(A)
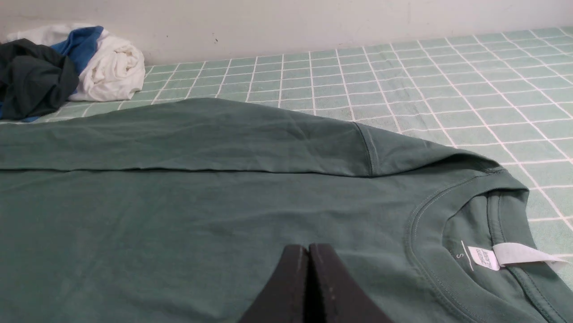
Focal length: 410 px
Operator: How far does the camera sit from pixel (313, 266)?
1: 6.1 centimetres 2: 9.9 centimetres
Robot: 2
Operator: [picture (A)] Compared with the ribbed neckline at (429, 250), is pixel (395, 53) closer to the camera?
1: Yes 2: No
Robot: 2
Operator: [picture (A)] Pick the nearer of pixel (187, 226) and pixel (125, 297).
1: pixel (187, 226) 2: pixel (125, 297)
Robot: 2
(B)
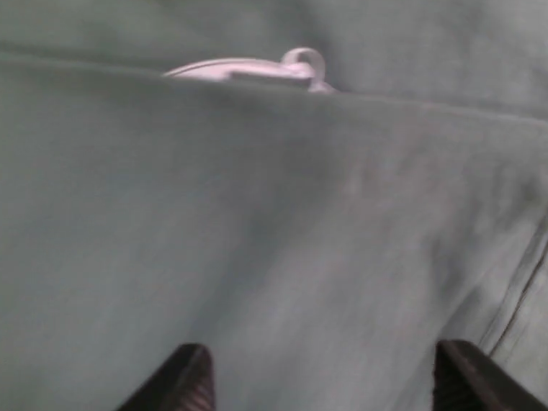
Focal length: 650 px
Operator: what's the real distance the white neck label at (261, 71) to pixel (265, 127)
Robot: 1.4 centimetres
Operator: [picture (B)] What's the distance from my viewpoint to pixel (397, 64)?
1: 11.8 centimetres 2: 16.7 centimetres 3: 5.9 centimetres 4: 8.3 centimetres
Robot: 2
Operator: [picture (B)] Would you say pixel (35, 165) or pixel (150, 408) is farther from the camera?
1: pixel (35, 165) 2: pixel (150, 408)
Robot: 1
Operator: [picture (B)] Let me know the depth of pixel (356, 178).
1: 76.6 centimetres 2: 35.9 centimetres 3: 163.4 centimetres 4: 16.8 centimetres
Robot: 4
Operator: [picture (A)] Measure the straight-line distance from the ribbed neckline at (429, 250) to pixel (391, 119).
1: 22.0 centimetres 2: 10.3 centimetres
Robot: 1
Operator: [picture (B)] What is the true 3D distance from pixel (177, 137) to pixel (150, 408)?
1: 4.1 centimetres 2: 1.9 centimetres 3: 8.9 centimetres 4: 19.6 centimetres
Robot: 3
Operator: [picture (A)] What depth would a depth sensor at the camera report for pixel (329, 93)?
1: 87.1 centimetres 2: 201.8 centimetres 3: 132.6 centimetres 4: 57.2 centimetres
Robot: 4
